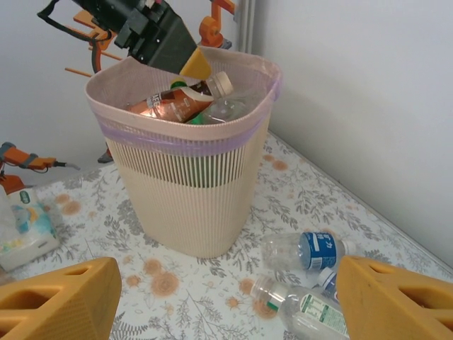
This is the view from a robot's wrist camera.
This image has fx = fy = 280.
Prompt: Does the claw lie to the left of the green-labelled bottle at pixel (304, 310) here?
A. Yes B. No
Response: A.

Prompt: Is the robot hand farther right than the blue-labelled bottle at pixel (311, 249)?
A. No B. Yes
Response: A.

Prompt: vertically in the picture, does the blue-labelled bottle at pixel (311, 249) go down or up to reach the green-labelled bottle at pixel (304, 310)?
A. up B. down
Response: B.

